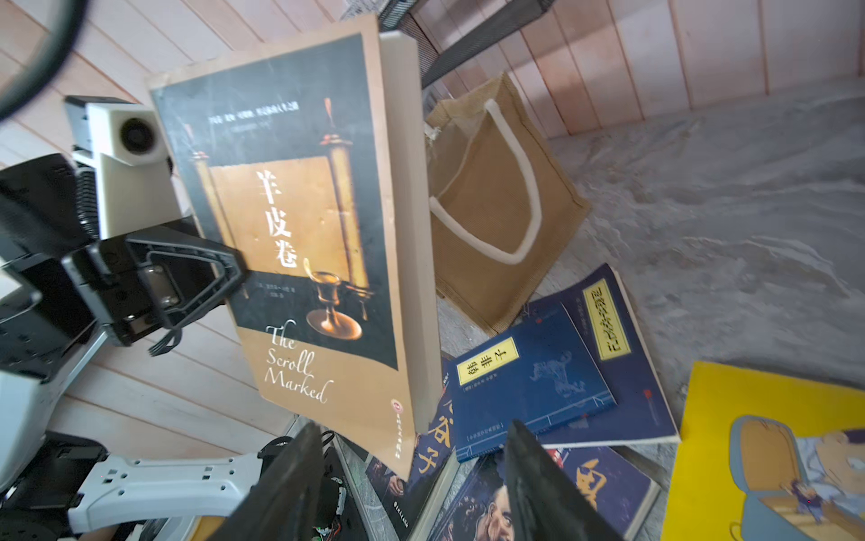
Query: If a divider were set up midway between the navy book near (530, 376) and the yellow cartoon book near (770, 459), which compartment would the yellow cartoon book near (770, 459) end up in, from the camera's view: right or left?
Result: right
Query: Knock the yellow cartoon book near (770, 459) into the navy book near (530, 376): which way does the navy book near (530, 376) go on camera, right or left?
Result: left
